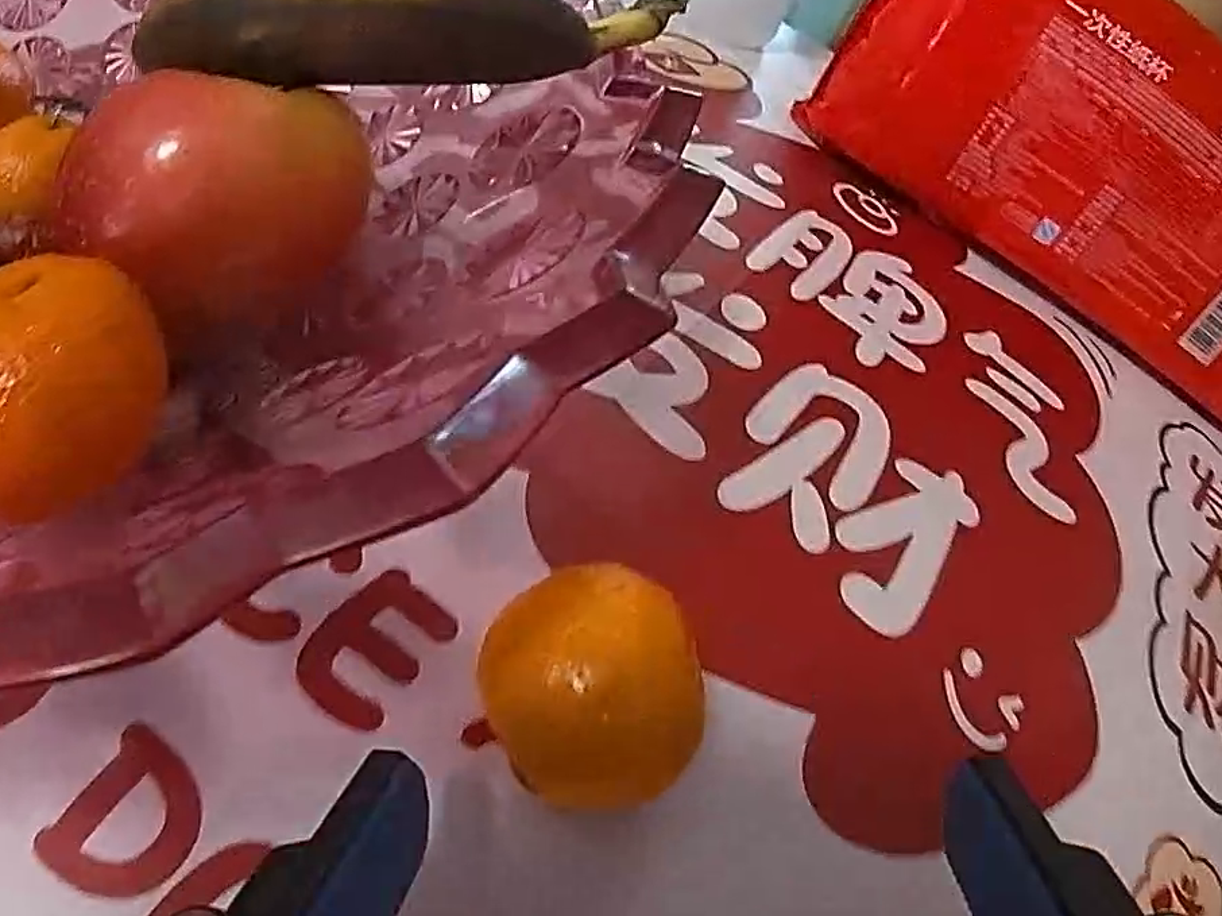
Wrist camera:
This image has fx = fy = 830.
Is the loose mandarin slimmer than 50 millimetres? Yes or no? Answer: yes
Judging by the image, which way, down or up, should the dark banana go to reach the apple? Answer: down
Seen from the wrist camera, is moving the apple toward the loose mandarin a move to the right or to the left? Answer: right
